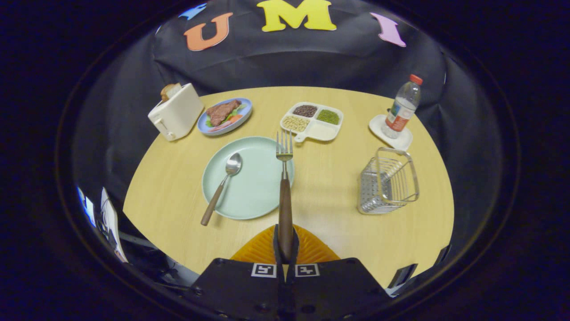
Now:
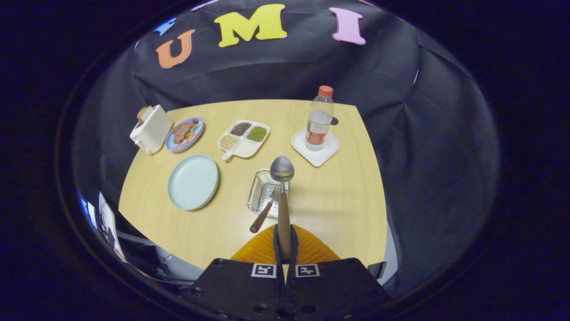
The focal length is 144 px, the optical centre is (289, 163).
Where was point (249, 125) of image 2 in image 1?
[315, 107]
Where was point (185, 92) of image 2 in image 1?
[217, 77]
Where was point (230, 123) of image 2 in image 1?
[290, 104]
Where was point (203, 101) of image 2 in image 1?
[238, 87]
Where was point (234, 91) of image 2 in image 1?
[278, 78]
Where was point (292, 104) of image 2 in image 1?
[349, 93]
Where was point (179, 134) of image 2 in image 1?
[218, 115]
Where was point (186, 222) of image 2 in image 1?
[238, 233]
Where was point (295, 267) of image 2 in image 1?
on the gripper
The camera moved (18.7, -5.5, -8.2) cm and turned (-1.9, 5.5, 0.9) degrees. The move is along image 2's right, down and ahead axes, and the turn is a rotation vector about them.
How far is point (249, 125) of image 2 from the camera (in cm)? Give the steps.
Same point in image 1: (315, 107)
Lens distortion: too large to triangulate
Depth by eye ≈ 50.4 cm
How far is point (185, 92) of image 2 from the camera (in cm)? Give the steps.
Same point in image 1: (217, 77)
Lens distortion: too large to triangulate
Depth by eye ≈ 60.9 cm
